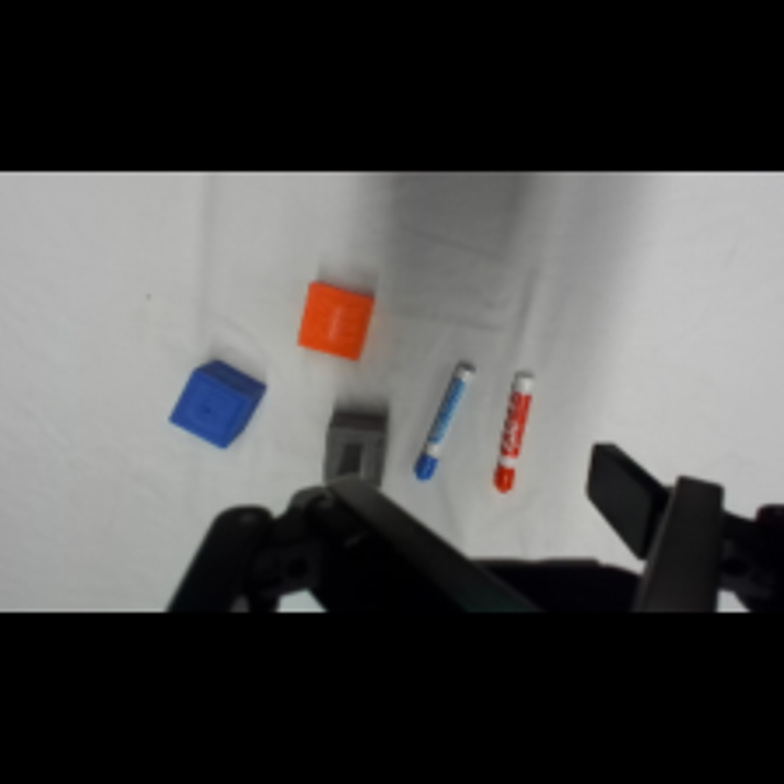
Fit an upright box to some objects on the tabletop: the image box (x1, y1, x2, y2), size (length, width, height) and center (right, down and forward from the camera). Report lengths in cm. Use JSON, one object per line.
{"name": "blue cube", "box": [172, 360, 266, 448], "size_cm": [6.2, 6.1, 5.0], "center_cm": [-15.5, 0.9, 39.7]}

